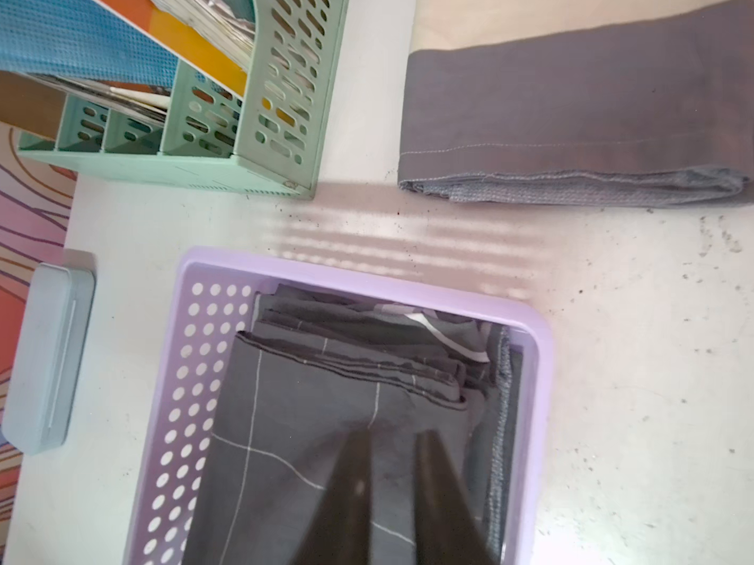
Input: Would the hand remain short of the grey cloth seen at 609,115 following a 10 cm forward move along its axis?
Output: Yes
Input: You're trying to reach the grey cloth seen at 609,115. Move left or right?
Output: right
